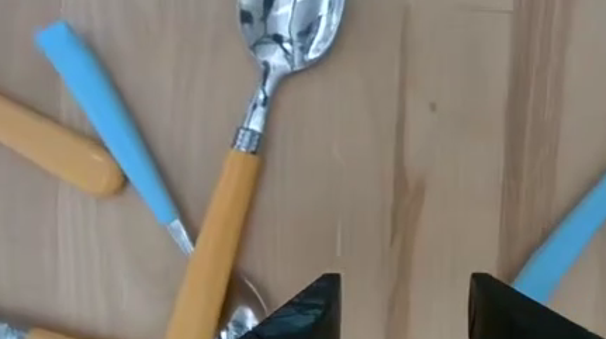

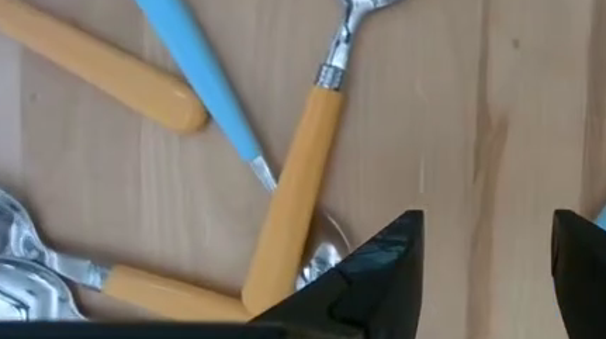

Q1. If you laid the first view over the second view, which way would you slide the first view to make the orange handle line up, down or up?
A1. up

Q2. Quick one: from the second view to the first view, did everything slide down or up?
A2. down

